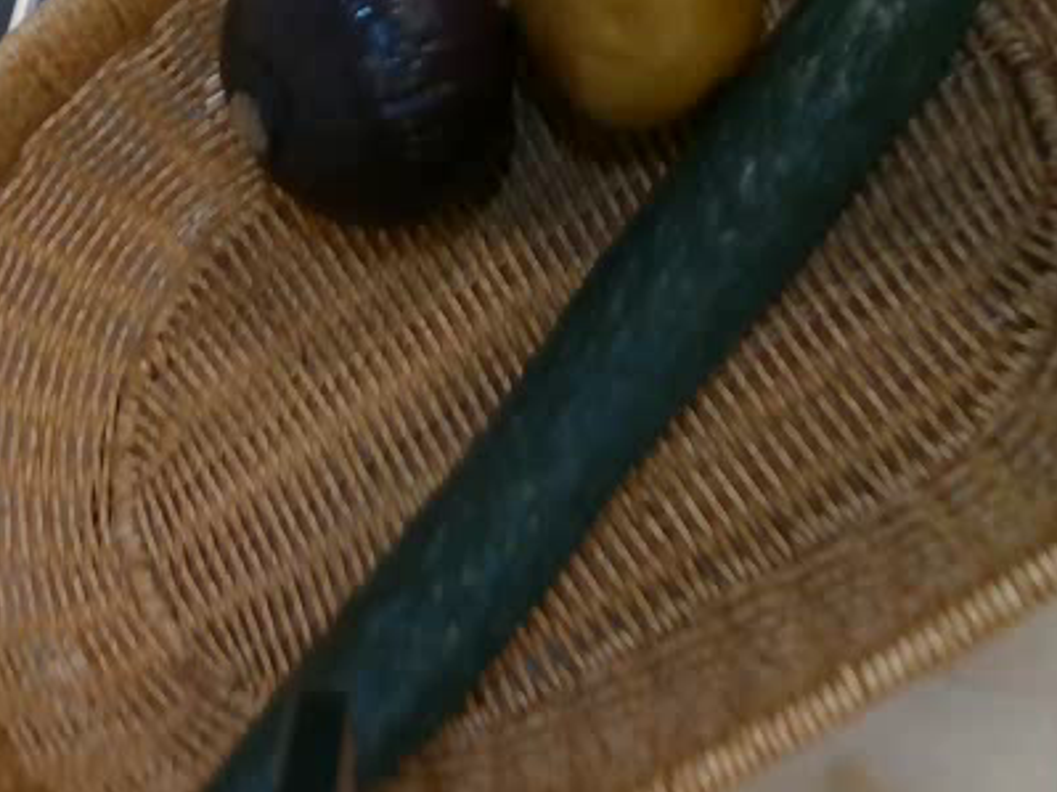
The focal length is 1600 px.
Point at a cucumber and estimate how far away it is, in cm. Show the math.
Pixel: (610, 369)
Edge pixels: (594, 271), (719, 365)
Size in pixels = √((719 - 594)² + (365 - 271)²) = 156 px
Actual size ≈ 3.7 cm
Distance = focal length · actual size / size in pixels = 1600 · 3.7 / 156 = 37.9 cm
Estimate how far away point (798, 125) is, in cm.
37.6
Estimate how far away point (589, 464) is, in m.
0.37
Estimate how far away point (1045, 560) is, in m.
0.31
